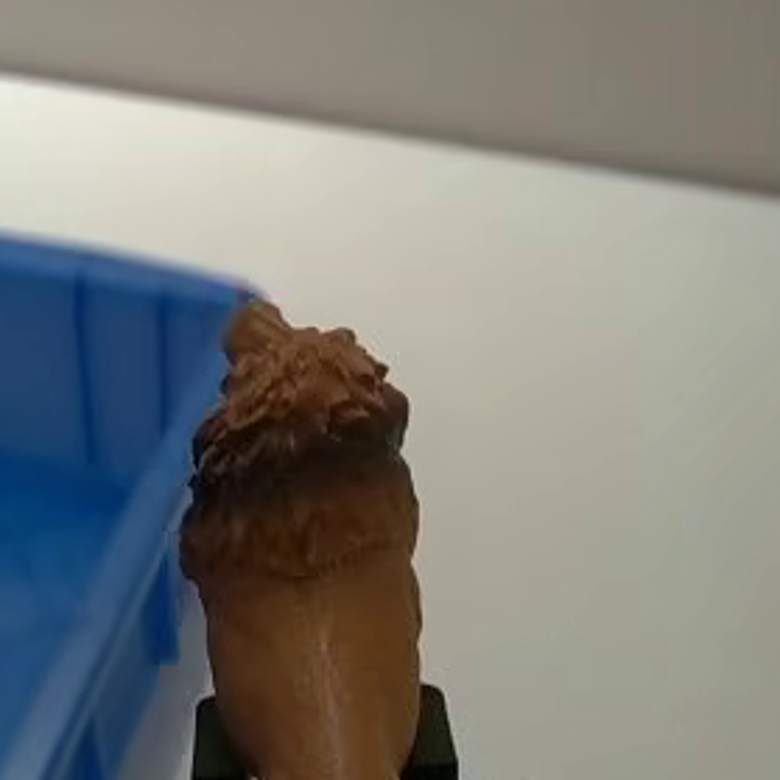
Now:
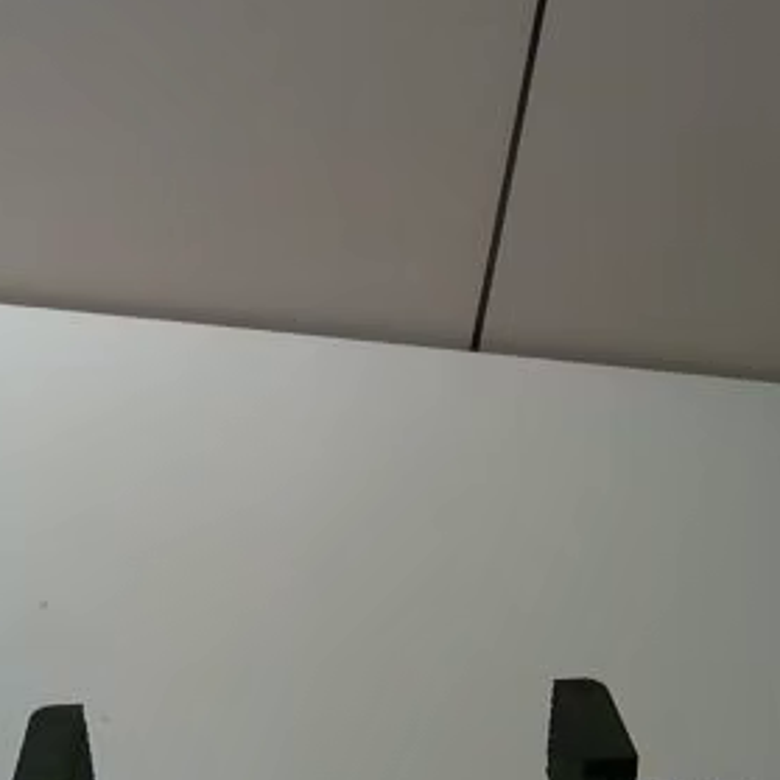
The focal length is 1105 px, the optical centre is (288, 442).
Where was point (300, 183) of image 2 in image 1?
[696, 3]
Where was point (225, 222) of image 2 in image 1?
[600, 45]
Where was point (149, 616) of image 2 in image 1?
[544, 465]
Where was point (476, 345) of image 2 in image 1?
out of view
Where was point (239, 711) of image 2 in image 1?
[654, 576]
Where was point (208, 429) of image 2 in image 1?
[580, 272]
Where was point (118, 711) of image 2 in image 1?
[524, 562]
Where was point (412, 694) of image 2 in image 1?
out of view
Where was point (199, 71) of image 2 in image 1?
out of view
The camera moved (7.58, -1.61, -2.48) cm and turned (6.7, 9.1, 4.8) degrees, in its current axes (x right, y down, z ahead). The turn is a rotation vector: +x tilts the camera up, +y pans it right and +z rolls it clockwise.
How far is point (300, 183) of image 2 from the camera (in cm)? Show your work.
Match in image 1: (696, 3)
Lens distortion: small
Corrected for the turn = (696, 3) rotated by (-6.7, -9.1, -4.8) degrees = (465, 138)
Disparity in x = 465 - 300 = 165 px
Pixels from centre = 465 - 288 = 177 px
Depth = (focal length * move right - pixels from centre * move ahead) / disparity = (1105 * 7.58 - 177 * (-2.48)) / 165 = (8375.9 - (-438.96)) / 165 = 8814.86 / 165 = 53.4 cm
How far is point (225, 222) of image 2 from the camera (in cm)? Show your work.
Match in image 1: (600, 45)
Lens distortion: small
Corrected for the turn = (600, 45) rotated by (-6.7, -9.1, -4.8) degrees = (383, 179)
Disparity in x = 383 - 225 = 158 px
Pixels from centre = 383 - 288 = 95 px
Depth = (focal length * move right - pixels from centre * move ahead) / disparity = (1105 * 7.58 - 95 * (-2.48)) / 158 = (8375.9 - (-235.6)) / 158 = 8611.5 / 158 = 54.5 cm
